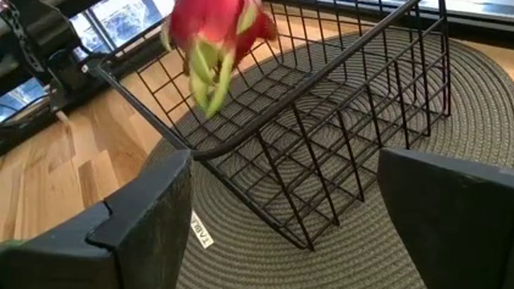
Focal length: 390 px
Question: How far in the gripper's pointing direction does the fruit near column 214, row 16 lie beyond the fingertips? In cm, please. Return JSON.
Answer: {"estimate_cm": 23}

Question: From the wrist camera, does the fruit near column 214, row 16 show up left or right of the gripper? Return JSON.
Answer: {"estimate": "left"}

